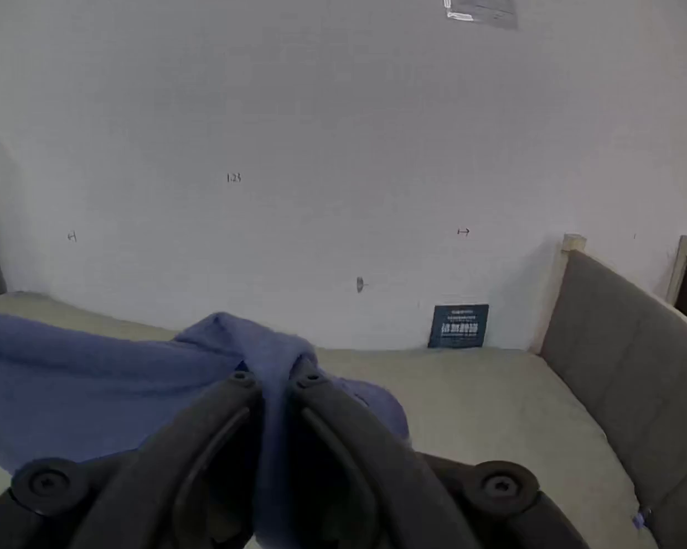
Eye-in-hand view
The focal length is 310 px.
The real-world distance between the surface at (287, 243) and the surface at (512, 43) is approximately 0.838 meters.
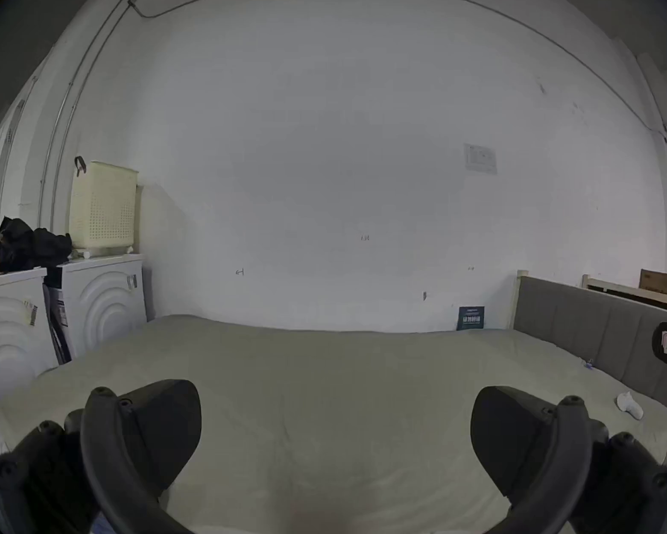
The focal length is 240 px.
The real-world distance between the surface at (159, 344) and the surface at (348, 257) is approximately 0.961 meters.
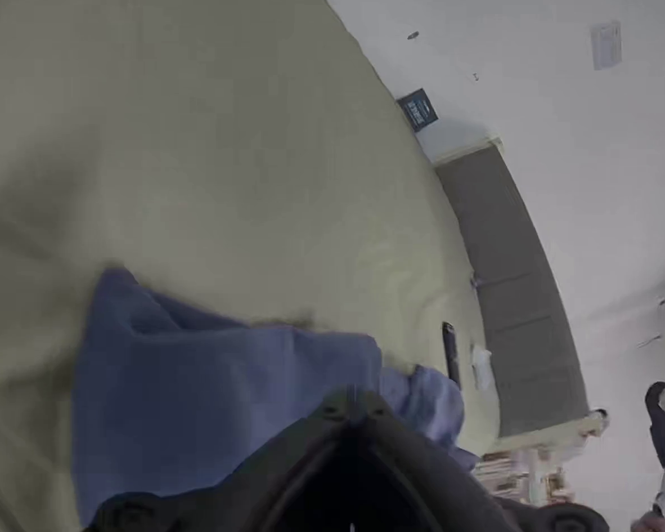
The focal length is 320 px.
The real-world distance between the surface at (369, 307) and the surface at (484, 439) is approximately 0.585 meters.
